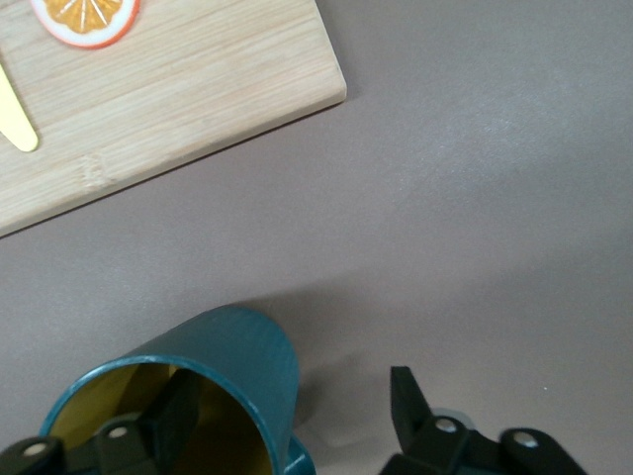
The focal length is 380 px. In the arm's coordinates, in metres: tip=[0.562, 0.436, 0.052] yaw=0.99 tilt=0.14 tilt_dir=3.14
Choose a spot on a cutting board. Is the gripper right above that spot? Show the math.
Cutting board: at (205, 74)
Going straight down, the gripper lands at: (293, 378)
Error right in the image ≈ -0.048 m
Error up in the image ≈ 0.146 m
Image right, in the arm's axes = (cos(yaw), sin(yaw)) = (cos(0.99), sin(0.99)) = (0.549, 0.836)
Image up, in the arm's axes = (-sin(yaw), cos(yaw)) = (-0.836, 0.549)
Move = error right × image right + error up × image up = -0.048 × (0.549, 0.836) + 0.146 × (-0.836, 0.549) = (-0.148, 0.040) m
New position = tip + move = (0.562, 0.436) + (-0.148, 0.040) = (0.414, 0.476) m
Length of the move = √((-0.148)² + 0.040²) = 0.153 m
Lined up (within 0.02 m)? 0.153 ≥ 0.02, so no
